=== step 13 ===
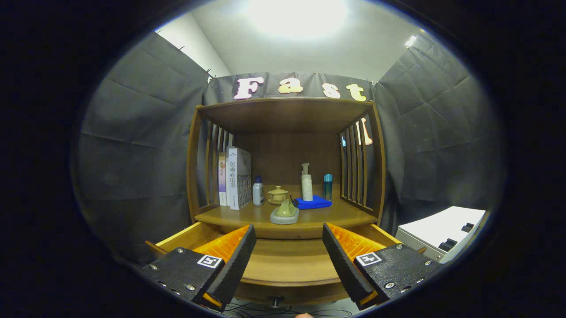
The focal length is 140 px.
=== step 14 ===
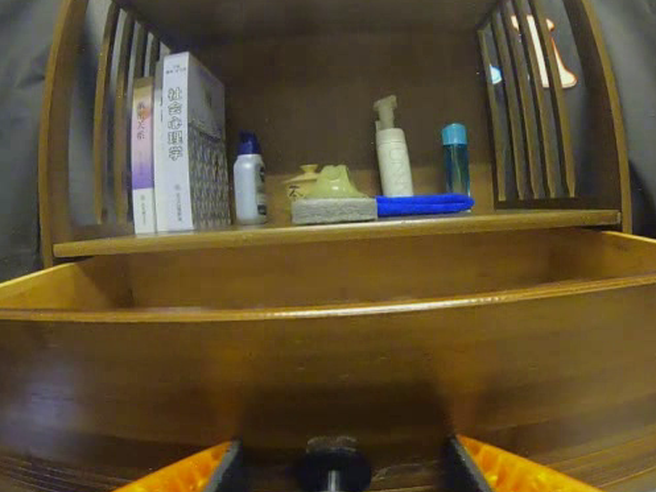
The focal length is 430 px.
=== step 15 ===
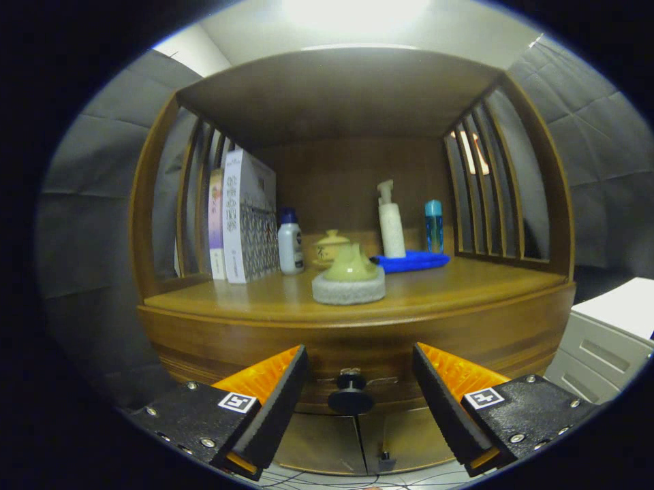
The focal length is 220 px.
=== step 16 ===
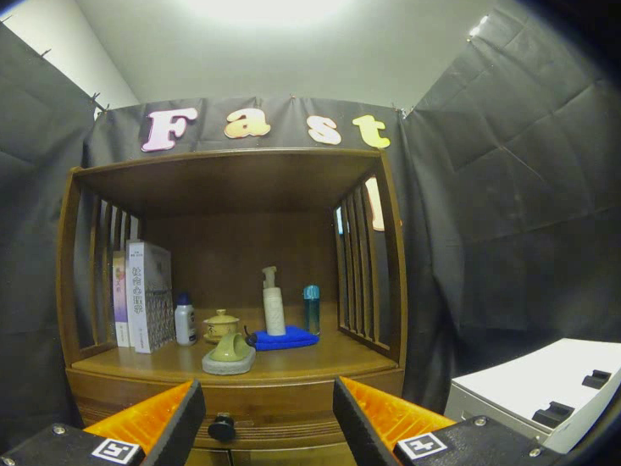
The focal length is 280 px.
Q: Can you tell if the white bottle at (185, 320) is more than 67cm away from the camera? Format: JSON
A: {"result": false}
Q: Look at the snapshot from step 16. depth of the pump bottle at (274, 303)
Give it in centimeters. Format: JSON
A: {"result_cm": 59}
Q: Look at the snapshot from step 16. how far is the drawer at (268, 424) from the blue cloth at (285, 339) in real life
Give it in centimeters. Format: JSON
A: {"result_cm": 22}
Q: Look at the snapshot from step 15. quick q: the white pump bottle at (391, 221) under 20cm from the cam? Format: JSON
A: {"result": false}
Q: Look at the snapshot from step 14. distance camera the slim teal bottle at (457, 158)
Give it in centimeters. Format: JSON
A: {"result_cm": 57}
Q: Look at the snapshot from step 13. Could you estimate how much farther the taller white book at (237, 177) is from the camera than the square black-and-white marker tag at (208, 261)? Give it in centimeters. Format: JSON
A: {"result_cm": 41}
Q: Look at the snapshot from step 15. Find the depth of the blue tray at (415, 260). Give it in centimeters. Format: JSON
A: {"result_cm": 34}
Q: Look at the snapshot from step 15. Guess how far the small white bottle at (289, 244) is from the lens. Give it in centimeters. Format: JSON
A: {"result_cm": 39}
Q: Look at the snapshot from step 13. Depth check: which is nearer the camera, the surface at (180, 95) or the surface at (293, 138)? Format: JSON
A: {"result": "surface at (293, 138)"}
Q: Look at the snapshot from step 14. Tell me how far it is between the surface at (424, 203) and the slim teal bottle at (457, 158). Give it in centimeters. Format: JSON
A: {"result_cm": 12}
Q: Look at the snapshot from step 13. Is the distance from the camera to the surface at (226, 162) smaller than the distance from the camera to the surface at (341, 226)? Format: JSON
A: {"result": false}
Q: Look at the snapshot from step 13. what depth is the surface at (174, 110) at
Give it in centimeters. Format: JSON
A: {"result_cm": 76}
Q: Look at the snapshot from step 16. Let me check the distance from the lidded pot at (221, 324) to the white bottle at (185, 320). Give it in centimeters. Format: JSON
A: {"result_cm": 8}
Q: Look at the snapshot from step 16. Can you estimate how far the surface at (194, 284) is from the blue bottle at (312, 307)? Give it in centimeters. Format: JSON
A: {"result_cm": 30}
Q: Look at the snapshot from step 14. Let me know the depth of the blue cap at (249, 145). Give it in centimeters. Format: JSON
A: {"result_cm": 54}
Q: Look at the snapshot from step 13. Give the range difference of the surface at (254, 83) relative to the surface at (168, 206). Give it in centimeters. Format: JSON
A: {"result_cm": 58}
